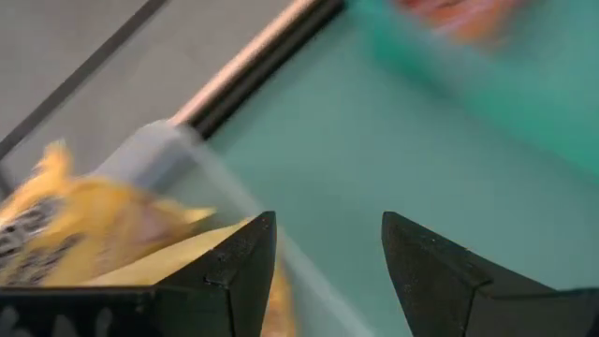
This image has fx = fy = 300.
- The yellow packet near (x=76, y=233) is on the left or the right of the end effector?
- Left
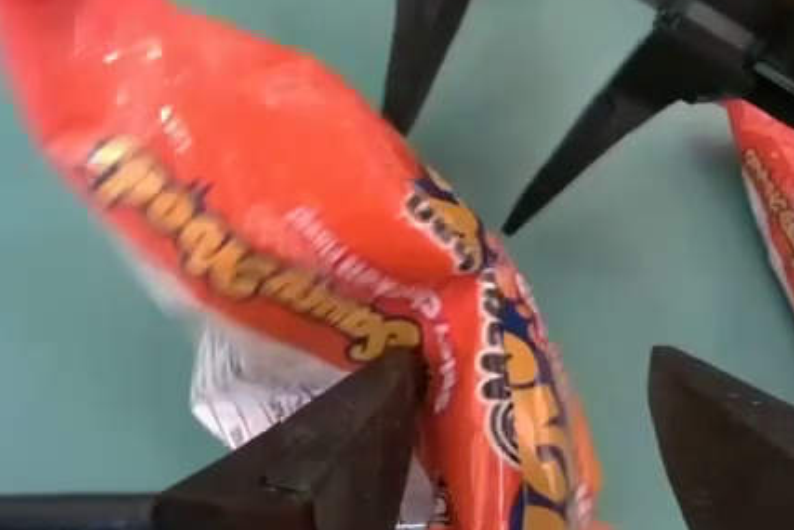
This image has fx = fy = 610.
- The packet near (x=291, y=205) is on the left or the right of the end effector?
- Left
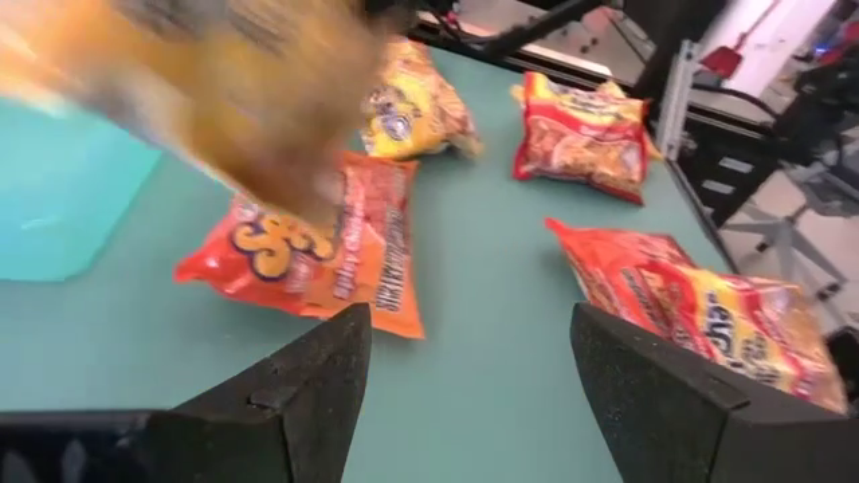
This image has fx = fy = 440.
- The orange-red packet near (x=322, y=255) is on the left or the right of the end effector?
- Left
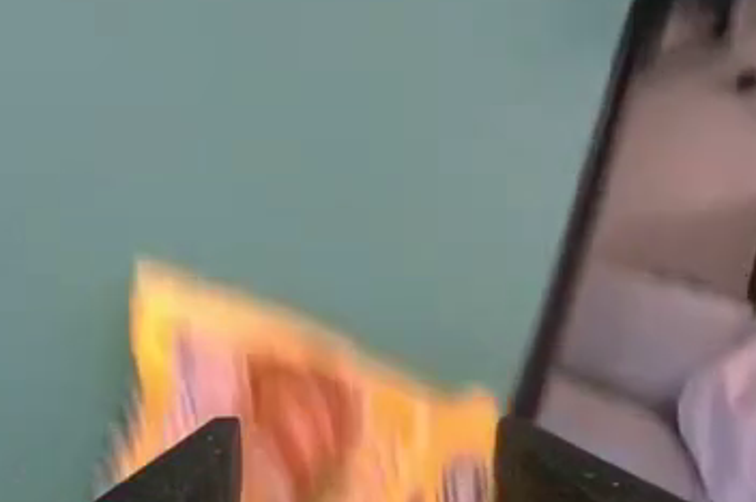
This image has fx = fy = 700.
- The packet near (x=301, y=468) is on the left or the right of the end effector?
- Left
